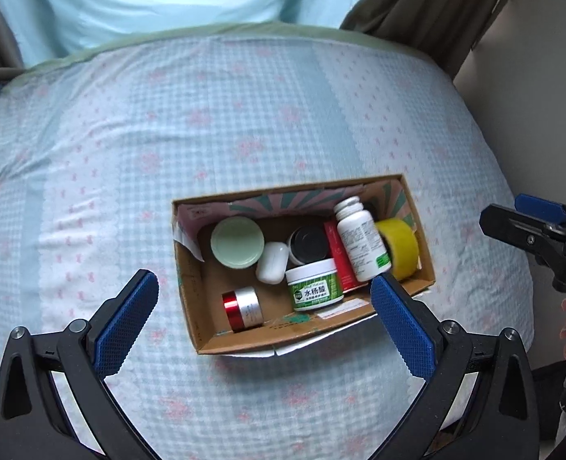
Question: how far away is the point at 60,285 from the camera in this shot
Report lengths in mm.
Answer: 286 mm

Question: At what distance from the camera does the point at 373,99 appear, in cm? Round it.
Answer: 49 cm

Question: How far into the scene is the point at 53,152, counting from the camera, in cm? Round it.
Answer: 33 cm

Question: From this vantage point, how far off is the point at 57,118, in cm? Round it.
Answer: 34 cm

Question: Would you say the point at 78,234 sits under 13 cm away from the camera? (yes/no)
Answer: no

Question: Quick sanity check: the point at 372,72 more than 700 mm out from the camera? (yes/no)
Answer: no

